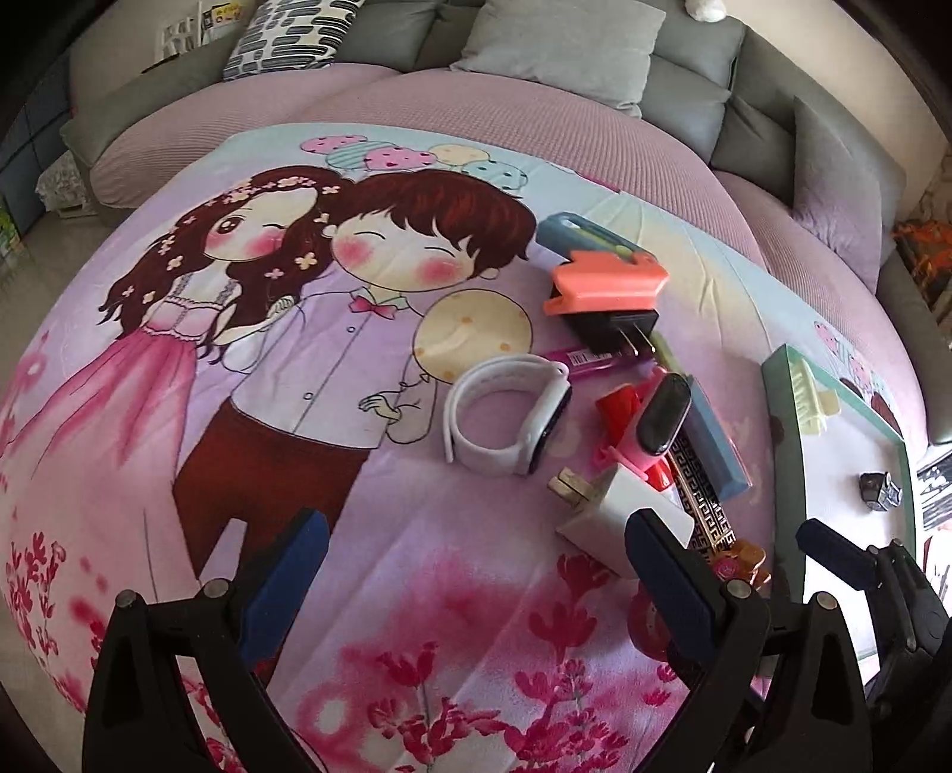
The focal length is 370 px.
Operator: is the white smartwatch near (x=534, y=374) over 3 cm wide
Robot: Yes
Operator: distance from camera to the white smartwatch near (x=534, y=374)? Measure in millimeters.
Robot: Its depth is about 166 mm.
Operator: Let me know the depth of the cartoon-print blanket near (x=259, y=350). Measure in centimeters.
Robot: About 16.5 cm from the camera.
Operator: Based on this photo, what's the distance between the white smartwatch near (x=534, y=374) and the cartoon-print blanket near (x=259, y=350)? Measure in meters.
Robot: 0.139 m
